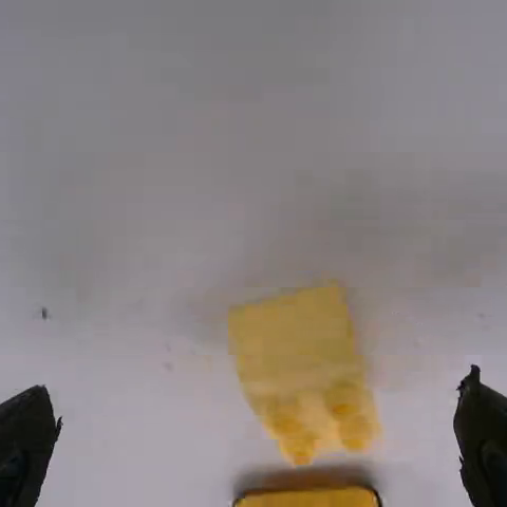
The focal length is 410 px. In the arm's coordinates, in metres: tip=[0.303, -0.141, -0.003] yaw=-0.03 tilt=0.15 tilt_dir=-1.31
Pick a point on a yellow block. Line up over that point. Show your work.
Yellow block: at (303, 365)
Spot straight below the gripper: (252, 349)
Error right in the image ≈ 0.013 m
Error up in the image ≈ -0.003 m
Image right, in the arm's axes = (cos(yaw), sin(yaw)) = (cos(-0.03), sin(-0.03)) = (1.000, -0.030)
Image up, in the arm's axes = (-sin(yaw), cos(yaw)) = (0.030, 1.000)
Move = error right * image right + error up * image up = 0.013 * (1.000, -0.030) + (-0.003) * (0.030, 1.000) = (0.013, -0.003) m
Goal = tip + move = (0.303, -0.141) + (0.013, -0.003) = (0.316, -0.144) m
Distance to move = sqrt(0.013^2 + (-0.003)^2) = 0.013 m
Already lined up (within 0.02 m)? 0.013 < 0.02, so yes
